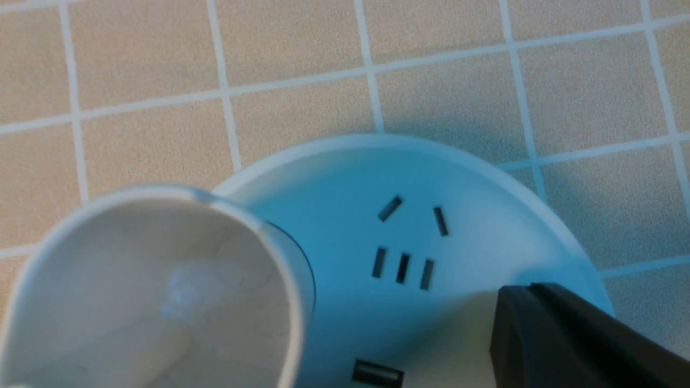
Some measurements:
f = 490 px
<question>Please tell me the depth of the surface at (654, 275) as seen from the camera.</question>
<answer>Roughly 5.9 in</answer>
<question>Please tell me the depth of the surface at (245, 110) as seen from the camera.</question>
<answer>Roughly 5.8 in</answer>
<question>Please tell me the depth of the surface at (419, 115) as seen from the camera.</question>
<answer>Roughly 5.9 in</answer>
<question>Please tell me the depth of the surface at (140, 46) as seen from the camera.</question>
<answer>Roughly 6.0 in</answer>
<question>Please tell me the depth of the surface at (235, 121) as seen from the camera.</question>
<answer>Roughly 5.8 in</answer>
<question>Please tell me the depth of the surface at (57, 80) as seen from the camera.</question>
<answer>Roughly 5.9 in</answer>
